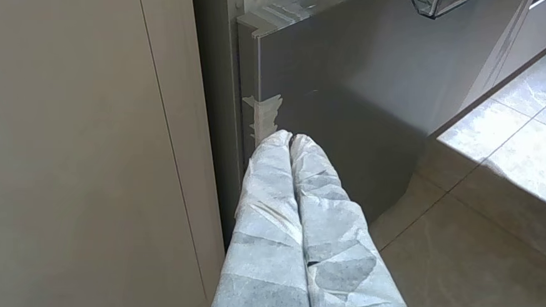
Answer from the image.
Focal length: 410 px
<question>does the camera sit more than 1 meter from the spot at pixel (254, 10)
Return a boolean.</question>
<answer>false</answer>
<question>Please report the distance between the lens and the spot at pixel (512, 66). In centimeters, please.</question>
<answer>172.8 centimeters</answer>
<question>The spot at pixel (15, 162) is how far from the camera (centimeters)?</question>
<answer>45.1 centimeters</answer>
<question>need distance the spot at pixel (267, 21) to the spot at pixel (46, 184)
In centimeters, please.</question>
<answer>34.4 centimeters</answer>
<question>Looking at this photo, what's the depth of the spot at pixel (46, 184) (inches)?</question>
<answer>19.5 inches</answer>
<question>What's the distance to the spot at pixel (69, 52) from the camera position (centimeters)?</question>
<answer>42.7 centimeters</answer>
